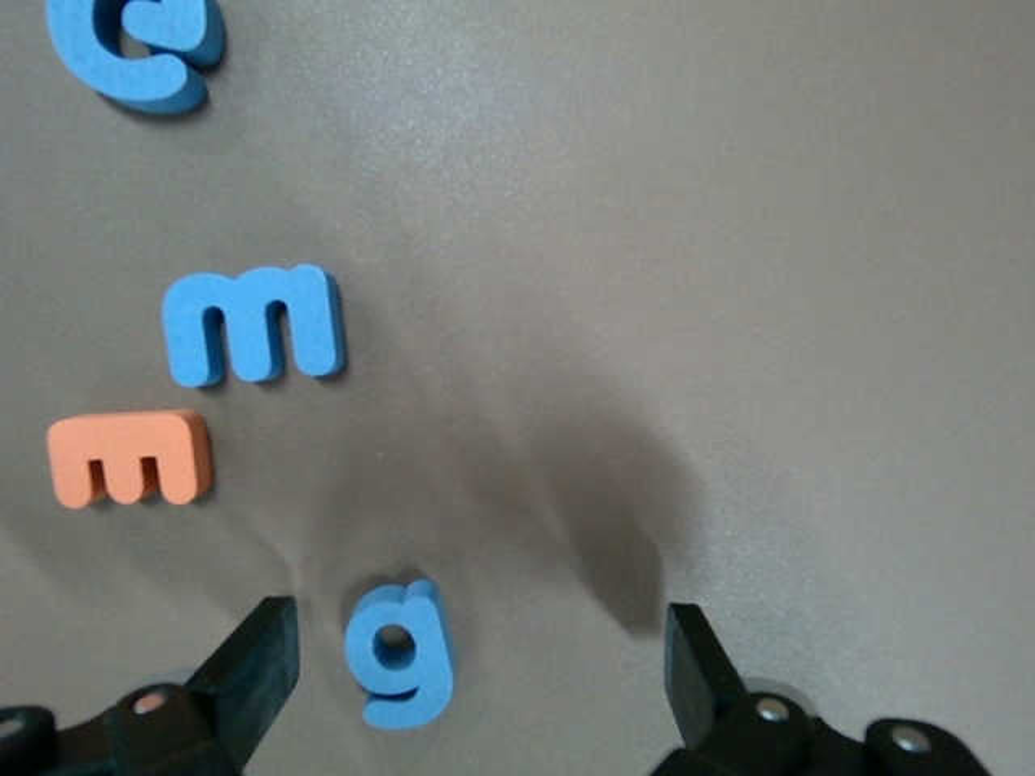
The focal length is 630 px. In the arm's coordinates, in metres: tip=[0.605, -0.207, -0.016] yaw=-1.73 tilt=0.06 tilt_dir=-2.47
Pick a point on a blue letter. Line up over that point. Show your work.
Blue letter: pixel (408, 683)
Where the gripper would land: (483, 631)
Offset right in the picture ~ -0.018 m
Offset up in the picture ~ -0.003 m
Picture right, in the arm's axes = (cos(yaw), sin(yaw)) = (cos(-1.73), sin(-1.73)) = (-0.159, -0.987)
Picture up, in the arm's axes = (-sin(yaw), cos(yaw)) = (0.987, -0.159)
Move = offset right * picture right + offset up * picture up = -0.018 * (-0.159, -0.987) + (-0.003) * (0.987, -0.159) = (0.000, 0.018) m
Target = tip + move = (0.605, -0.207) + (0.000, 0.018) = (0.605, -0.189) m
Distance to move = sqrt(0.000**2 + 0.018**2) = 0.018 m
Lined up before moving (within 0.02 m)? 0.018 < 0.02, so yes
